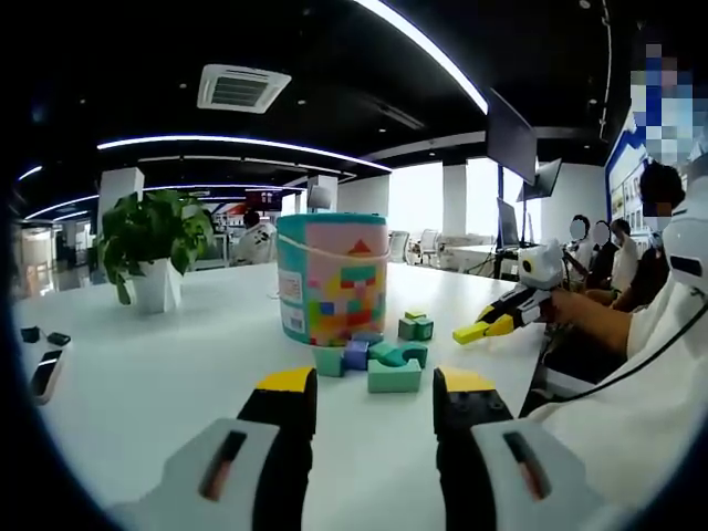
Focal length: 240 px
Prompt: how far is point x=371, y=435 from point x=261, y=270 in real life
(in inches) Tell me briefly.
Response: The segment joining point x=261, y=270 and point x=371, y=435 has a length of 36.3 inches.

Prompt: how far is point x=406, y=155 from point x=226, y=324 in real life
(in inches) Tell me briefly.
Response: The segment joining point x=226, y=324 and point x=406, y=155 has a length of 222.6 inches.

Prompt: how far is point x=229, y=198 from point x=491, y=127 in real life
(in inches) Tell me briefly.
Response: The segment joining point x=491, y=127 and point x=229, y=198 has a length of 261.0 inches.

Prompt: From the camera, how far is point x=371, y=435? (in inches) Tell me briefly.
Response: Relative to the camera, point x=371, y=435 sits at a depth of 7.0 inches.

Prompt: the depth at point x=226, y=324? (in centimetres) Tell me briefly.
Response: Along the camera's viewing axis, point x=226, y=324 is 39.5 centimetres out.

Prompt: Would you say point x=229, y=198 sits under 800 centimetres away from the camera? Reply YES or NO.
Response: YES

